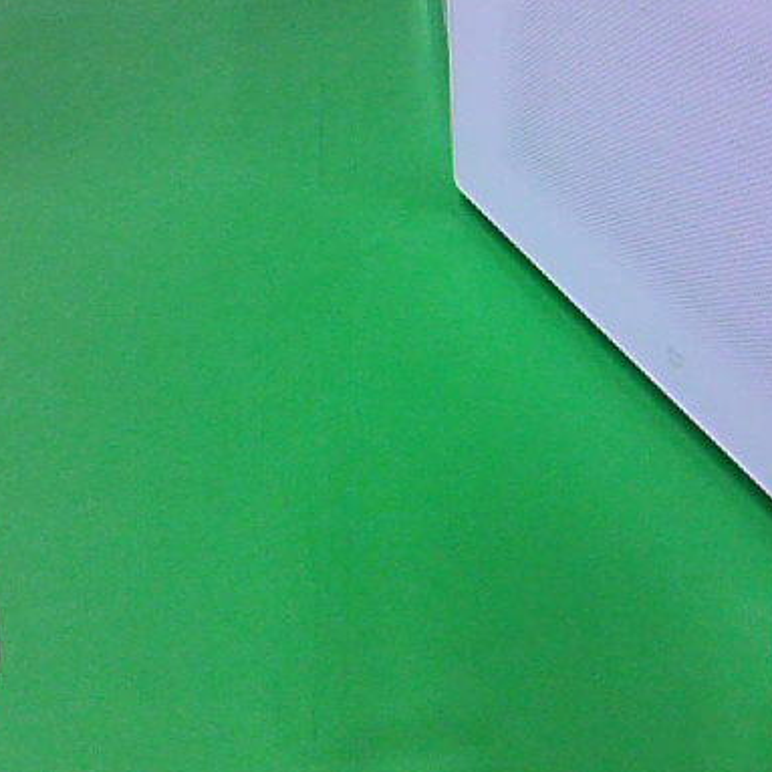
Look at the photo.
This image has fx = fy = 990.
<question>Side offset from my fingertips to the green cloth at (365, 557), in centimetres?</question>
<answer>0.7 cm to the left</answer>
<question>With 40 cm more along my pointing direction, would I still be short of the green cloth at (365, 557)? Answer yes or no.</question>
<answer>no</answer>
